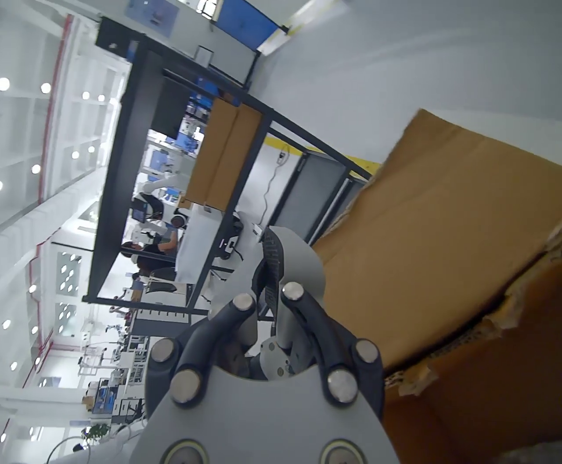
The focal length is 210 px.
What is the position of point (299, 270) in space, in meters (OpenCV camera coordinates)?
(0.011, 0.017, 0.094)

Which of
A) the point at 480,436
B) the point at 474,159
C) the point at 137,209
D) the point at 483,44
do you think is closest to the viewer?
the point at 474,159

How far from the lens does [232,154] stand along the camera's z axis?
616 millimetres

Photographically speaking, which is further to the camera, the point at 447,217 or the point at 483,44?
the point at 483,44

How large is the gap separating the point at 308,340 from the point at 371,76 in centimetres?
193.0

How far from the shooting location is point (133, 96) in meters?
0.48

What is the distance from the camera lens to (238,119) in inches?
22.84

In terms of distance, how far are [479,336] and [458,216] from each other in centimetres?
7.9

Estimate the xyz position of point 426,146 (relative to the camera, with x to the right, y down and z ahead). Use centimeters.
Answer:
(11.9, -6.7, 15.7)

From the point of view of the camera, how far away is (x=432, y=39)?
1081 millimetres

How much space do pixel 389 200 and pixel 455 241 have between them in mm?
58

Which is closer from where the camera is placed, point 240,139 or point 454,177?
point 454,177

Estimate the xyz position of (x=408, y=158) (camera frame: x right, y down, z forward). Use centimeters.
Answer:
(11.0, -6.1, 16.6)

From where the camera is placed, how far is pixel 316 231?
83.6cm

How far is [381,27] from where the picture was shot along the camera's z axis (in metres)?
1.49

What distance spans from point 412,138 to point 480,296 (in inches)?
4.94

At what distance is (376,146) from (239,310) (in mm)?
1425

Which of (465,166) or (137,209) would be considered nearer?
(465,166)

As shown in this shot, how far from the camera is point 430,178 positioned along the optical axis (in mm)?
151

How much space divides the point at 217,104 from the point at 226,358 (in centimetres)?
63.5

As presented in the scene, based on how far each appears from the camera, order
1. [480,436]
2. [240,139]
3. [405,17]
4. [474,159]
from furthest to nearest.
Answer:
[405,17], [240,139], [480,436], [474,159]

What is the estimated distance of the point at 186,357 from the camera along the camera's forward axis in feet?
0.21

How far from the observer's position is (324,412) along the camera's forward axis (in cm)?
5.2
